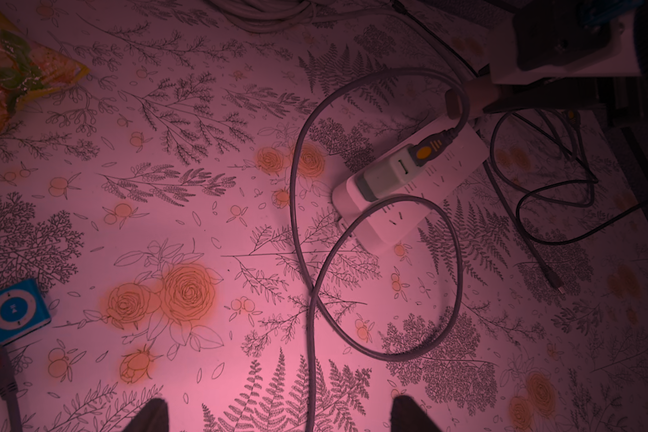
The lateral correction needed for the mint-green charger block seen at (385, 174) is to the right.
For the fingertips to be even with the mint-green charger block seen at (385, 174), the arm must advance 20.9 centimetres.
